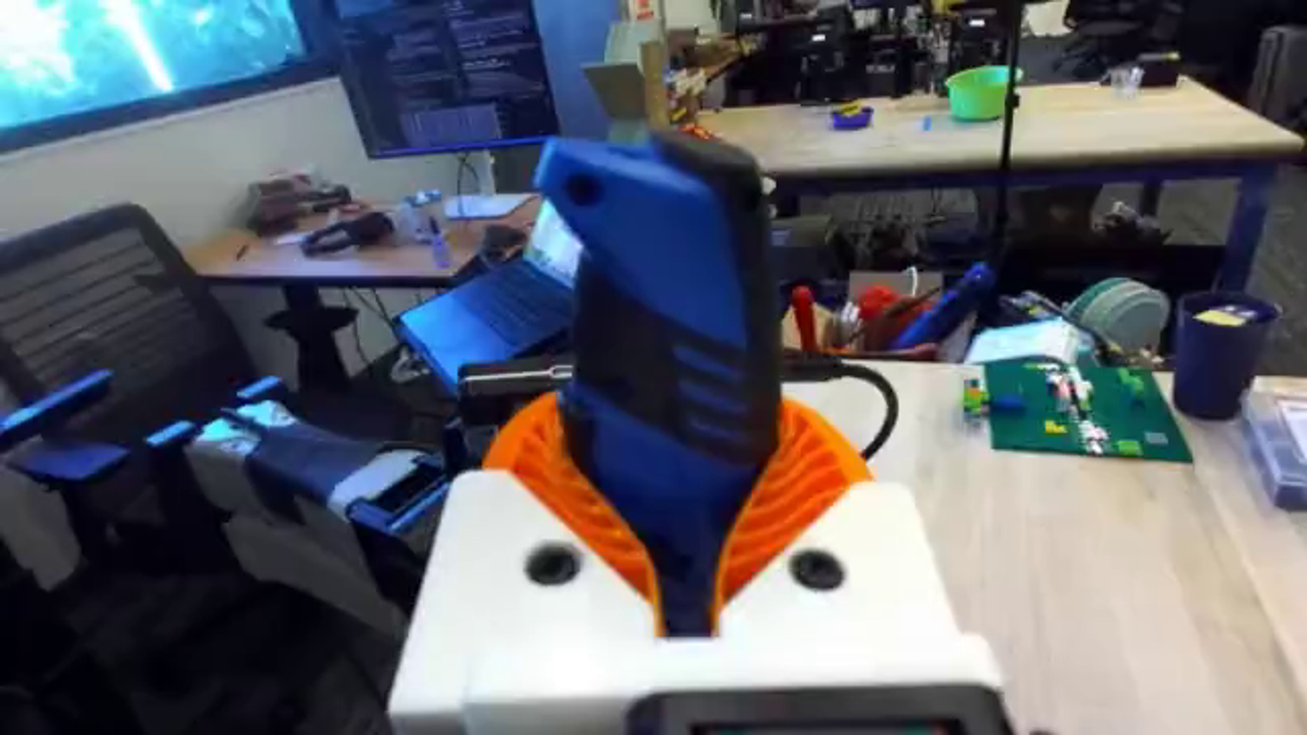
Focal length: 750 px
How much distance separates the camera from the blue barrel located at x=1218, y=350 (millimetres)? ~665 millimetres
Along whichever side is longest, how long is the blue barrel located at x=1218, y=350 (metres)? ~0.124 metres
